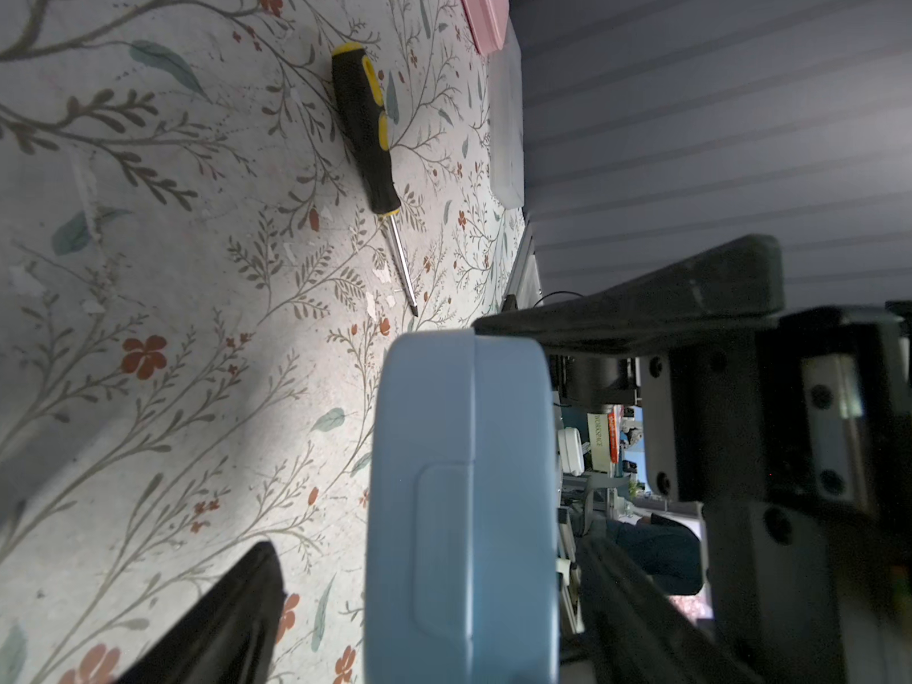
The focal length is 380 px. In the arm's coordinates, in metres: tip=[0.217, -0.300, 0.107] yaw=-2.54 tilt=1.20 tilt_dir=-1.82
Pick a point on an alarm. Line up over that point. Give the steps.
Alarm: at (460, 504)
Going straight down, the gripper lands at: (196, 518)
Gap right in the image ≈ -0.021 m (measured parallel to the ground, though from here the point appears right of the landing spot)
Gap up in the image ≈ 0.017 m
Image right, in the arm's axes = (cos(yaw), sin(yaw)) = (cos(-2.54), sin(-2.54)) = (-0.824, -0.566)
Image up, in the arm's axes = (-sin(yaw), cos(yaw)) = (0.566, -0.824)
Move = gap right × image right + gap up × image up = -0.021 × (-0.824, -0.566) + 0.017 × (0.566, -0.824) = (0.027, -0.002) m
New position = tip + move = (0.217, -0.300) + (0.027, -0.002) = (0.244, -0.302) m
Length of the move = √(0.027² + (-0.002)²) = 0.027 m
Already lined up (within 0.02 m)? 0.027 ≥ 0.02, so no
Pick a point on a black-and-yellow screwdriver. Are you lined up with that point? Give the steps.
Black-and-yellow screwdriver: at (367, 130)
Going straight down, the gripper lands at: (196, 518)
Gap right in the image ≈ 0.058 m
Gap up in the image ≈ 0.178 m
Image right, in the arm's axes = (cos(yaw), sin(yaw)) = (cos(-2.54), sin(-2.54)) = (-0.824, -0.566)
Image up, in the arm's axes = (-sin(yaw), cos(yaw)) = (0.566, -0.824)
Move = gap right × image right + gap up × image up = 0.058 × (-0.824, -0.566) + 0.178 × (0.566, -0.824) = (0.053, -0.179) m
New position = tip + move = (0.217, -0.300) + (0.053, -0.179) = (0.270, -0.479) m
Length of the move = √(0.053² + (-0.179)²) = 0.187 m
Lined up (within 0.02 m)? 0.187 ≥ 0.02, so no
